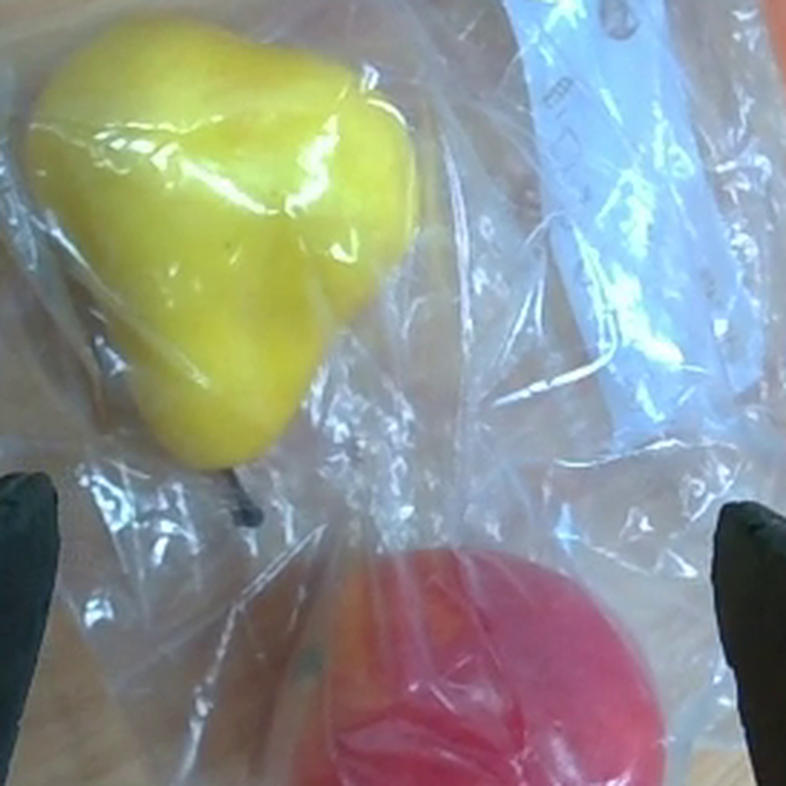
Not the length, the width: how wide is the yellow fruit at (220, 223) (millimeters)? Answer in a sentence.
For the yellow fruit at (220, 223), the width is 67 mm.
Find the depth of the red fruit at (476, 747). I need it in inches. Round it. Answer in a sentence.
The camera is separated from the red fruit at (476, 747) by 8 in.
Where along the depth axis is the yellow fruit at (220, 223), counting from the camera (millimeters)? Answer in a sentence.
Relative to the camera, the yellow fruit at (220, 223) sits at a depth of 199 mm.
